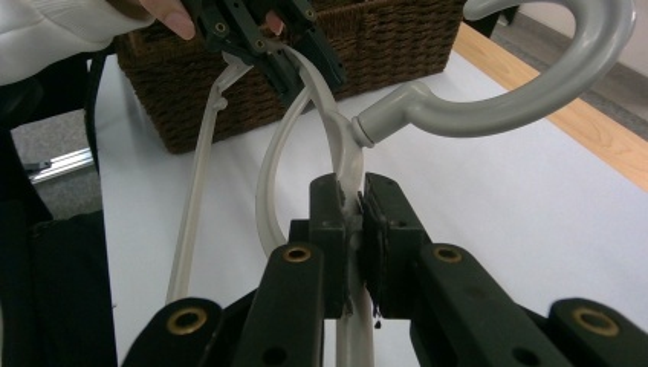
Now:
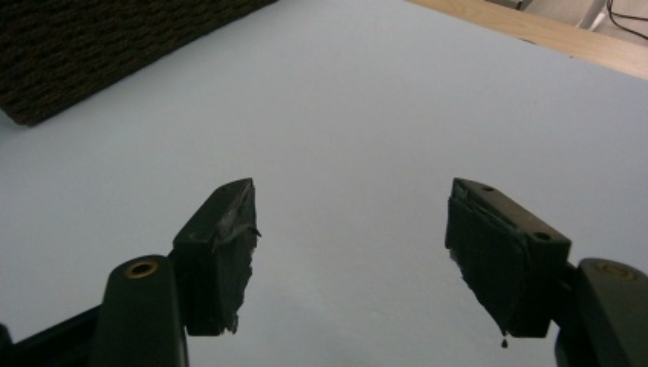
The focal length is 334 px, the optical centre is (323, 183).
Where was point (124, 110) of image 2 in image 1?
[252, 164]
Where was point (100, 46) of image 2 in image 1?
[250, 104]
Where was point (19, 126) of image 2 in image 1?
[168, 151]
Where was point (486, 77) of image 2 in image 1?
[612, 247]
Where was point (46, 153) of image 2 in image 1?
[183, 188]
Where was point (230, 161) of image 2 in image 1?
hidden
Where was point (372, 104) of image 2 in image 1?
[479, 239]
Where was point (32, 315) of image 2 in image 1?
hidden
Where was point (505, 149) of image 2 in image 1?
hidden
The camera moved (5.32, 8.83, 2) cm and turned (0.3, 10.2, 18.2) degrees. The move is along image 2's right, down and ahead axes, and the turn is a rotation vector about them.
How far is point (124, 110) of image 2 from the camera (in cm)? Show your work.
Match in image 1: (252, 164)
Lens distortion: small
With the camera's turn undone = (252, 164) rotated by (-0.3, -10.2, -18.2) degrees = (185, 199)
Parallax in y = 199 - 110 = 89 px
Pixels from centre = 199 - 183 = 16 px
Depth = (focal length · move down - pixels from centre · move ahead) / parallax = (334 · 8.83 - 16 · 2) / 89 = (2949.22 - 32) / 89 = 2917.22 / 89 = 32.8 cm
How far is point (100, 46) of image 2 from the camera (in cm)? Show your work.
Match in image 1: (250, 104)
Lens distortion: small
With the camera's turn undone = (250, 104) rotated by (-0.3, -10.2, -18.2) degrees = (163, 139)
Parallax in y = 139 - 46 = 93 px
Pixels from centre = 139 - 183 = -44 px
Depth = (focal length · move down - pixels from centre · move ahead) / parallax = (334 · 8.83 - (-44) · 2) / 93 = (2949.22 - (-88)) / 93 = 3037.22 / 93 = 32.7 cm
